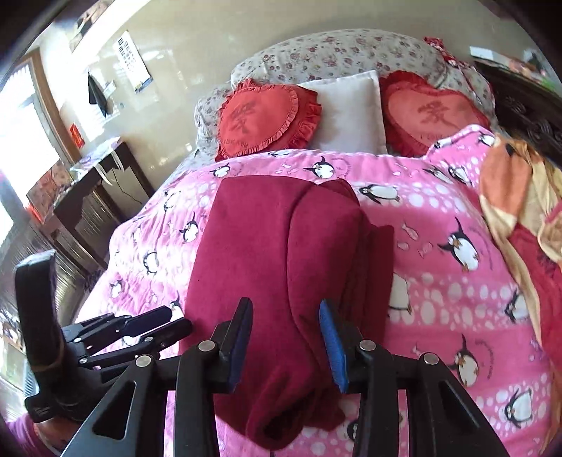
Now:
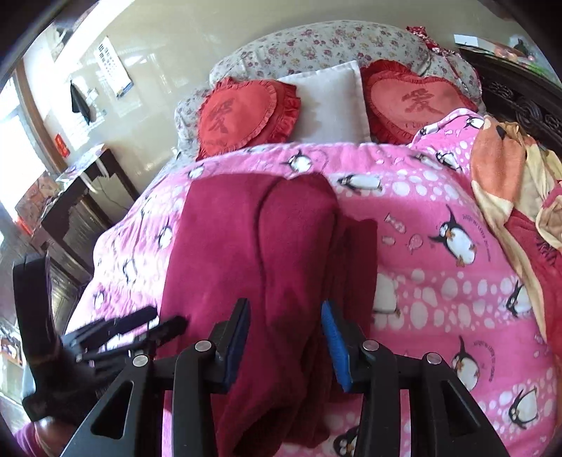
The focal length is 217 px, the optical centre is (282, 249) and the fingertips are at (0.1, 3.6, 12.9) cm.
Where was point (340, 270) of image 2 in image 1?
[363, 269]
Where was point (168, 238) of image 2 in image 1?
[193, 233]
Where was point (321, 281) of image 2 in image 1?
[345, 279]
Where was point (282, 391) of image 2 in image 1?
[310, 380]
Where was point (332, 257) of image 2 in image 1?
[357, 258]
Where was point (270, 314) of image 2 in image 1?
[296, 311]
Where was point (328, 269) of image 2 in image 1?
[354, 268]
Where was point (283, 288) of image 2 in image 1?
[309, 286]
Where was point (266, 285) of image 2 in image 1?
[292, 283]
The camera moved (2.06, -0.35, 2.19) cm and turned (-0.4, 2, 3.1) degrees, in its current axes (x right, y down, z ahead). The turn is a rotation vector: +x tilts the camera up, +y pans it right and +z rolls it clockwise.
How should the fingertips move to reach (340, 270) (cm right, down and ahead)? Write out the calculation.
Match in image 1: (363, 269)
Lens distortion: too large to triangulate
Depth ~ 15.6 cm
Right of the camera = (x - centre x) * depth / focal length = (340 - 282) * 15.6 / 217 = 4.2 cm
Down from the camera = (y - centre y) * depth / focal length = (270 - 249) * 15.6 / 217 = 1.5 cm
From the fingertips = (right, down, depth) - fingertips = (4.2, 1.5, 15.6) - (0.1, 3.6, 12.9) = (4.1, -2.1, 2.7) cm
Would the fingertips close on that exact spot? no
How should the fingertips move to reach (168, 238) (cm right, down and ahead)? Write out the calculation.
Match in image 1: (193, 233)
Lens distortion: too large to triangulate
Depth ~ 30.1 cm
Right of the camera ~ -17.6 cm
Down from the camera ~ -1.7 cm
From the fingertips = (right, down, depth) - fingertips = (-17.6, -1.7, 30.1) - (0.1, 3.6, 12.9) = (-17.7, -5.3, 17.2) cm
Would the fingertips close on that exact spot? no
